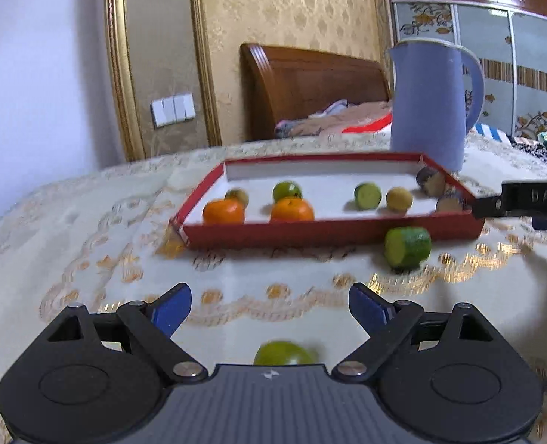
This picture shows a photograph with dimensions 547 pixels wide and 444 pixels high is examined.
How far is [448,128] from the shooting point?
15.30 inches

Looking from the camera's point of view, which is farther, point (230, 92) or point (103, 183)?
point (230, 92)

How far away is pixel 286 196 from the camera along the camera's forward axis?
0.316 m

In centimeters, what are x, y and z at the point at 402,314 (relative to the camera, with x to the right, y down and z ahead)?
(4.5, 3.2, 8.6)

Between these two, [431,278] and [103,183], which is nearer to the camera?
[431,278]

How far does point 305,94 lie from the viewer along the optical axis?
137.9 cm

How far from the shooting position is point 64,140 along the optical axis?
2.309 ft

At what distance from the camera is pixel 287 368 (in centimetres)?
6.1

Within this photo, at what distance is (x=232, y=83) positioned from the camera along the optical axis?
3.717 feet

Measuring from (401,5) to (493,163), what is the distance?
3520 mm

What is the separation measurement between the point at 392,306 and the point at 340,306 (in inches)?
4.07

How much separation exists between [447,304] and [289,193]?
205 millimetres

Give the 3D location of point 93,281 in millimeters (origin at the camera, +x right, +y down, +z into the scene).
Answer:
(-181, 60, 236)

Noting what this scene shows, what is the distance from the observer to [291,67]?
4.272ft

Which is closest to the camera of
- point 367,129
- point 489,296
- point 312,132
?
point 489,296

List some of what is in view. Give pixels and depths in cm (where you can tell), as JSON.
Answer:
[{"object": "green tomato", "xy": [287, 191]}, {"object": "yellow fruit", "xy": [399, 199], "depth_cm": 29.1}, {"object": "red tray", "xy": [333, 231], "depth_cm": 25.0}, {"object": "round green fruit", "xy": [282, 354]}, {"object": "cut green fruit", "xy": [367, 195], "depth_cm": 30.4}, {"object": "blue kettle", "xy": [431, 102], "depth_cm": 38.1}]

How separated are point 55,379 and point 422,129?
51.2 centimetres

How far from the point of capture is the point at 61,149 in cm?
70.5
